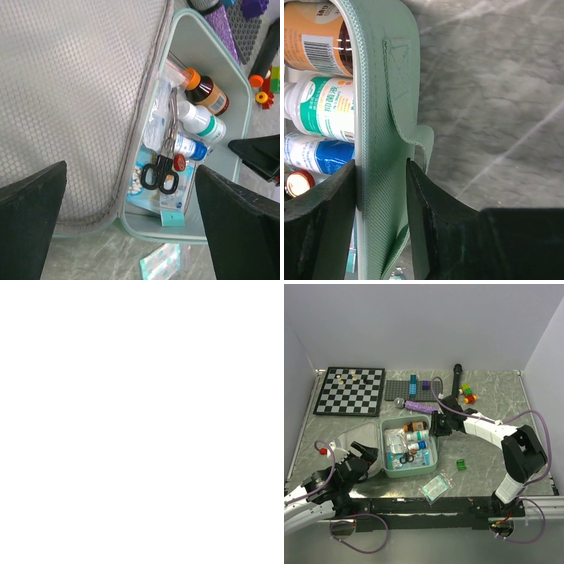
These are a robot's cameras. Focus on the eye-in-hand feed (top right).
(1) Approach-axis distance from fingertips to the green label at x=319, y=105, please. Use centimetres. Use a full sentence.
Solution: Along the tool axis, the green label at x=319, y=105 sits beyond the tool tip by 3.9 centimetres.
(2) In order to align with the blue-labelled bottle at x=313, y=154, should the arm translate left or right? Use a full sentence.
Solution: Relative to the gripper, the blue-labelled bottle at x=313, y=154 is on the left.
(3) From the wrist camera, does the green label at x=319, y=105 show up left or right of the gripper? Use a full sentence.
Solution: To grasp the green label at x=319, y=105, the jaws have to slide left.
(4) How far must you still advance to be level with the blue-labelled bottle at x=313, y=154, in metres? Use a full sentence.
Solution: Along the tool axis, the blue-labelled bottle at x=313, y=154 sits beyond the tool tip by 0.031 metres.
